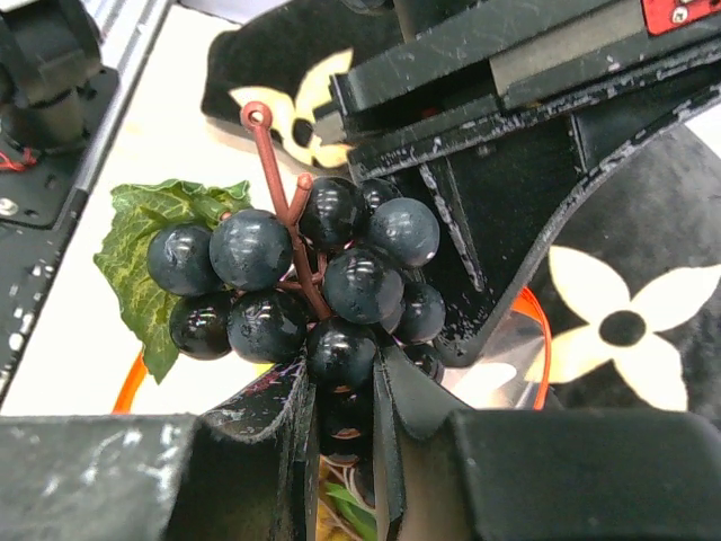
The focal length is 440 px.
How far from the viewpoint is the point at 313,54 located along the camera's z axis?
0.407 meters

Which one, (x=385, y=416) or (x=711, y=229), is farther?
(x=711, y=229)

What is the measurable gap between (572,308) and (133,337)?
365 mm

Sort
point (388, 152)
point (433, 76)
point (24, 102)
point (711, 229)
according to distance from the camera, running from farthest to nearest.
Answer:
point (711, 229) → point (24, 102) → point (388, 152) → point (433, 76)

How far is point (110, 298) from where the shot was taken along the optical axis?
0.372 metres

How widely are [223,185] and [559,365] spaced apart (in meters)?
0.363

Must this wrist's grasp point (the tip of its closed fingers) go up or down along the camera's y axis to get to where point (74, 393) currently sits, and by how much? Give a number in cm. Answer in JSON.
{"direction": "down", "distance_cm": 7.2}

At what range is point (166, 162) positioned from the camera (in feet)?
1.463

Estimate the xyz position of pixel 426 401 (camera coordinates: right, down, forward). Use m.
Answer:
(0.013, 0.024, 0.084)

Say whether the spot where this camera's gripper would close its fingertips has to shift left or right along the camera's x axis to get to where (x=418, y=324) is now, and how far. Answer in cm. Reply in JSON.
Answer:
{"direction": "right", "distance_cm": 2.0}

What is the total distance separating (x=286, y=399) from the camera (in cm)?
8.4

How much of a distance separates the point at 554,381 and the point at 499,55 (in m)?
0.348

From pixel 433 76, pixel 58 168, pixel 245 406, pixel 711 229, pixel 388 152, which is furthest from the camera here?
pixel 58 168

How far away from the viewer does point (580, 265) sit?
13.96 inches

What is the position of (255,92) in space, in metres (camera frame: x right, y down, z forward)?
(-0.104, -0.179, 0.433)

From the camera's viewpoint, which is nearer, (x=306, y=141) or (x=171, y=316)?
(x=171, y=316)

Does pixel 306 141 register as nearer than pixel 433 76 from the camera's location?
No

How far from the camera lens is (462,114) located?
112mm

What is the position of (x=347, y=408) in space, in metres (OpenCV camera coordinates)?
(-0.003, 0.036, 0.117)

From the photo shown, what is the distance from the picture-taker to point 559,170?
0.116 m

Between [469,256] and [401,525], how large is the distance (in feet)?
0.285

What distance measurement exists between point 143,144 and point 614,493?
50.3 cm

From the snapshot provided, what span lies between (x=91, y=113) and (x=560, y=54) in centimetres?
48.1

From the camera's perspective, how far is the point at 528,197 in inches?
4.85

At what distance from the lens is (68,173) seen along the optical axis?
1.313ft

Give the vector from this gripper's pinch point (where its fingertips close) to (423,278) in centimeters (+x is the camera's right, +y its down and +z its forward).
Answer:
(2.5, -1.9, 0.2)

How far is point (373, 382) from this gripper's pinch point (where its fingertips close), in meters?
0.037
